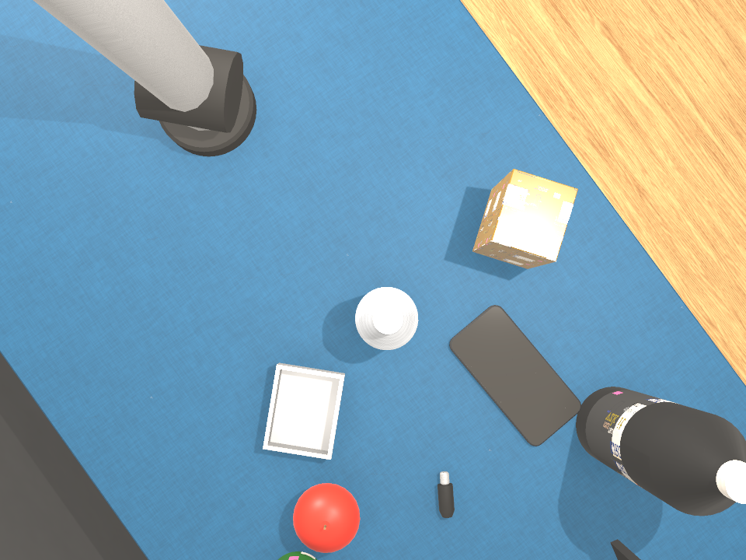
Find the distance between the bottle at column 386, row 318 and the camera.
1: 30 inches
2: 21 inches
1
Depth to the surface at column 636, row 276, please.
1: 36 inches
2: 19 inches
1
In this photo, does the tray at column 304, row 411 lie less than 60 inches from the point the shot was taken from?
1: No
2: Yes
2
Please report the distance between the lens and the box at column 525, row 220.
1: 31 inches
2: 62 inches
1
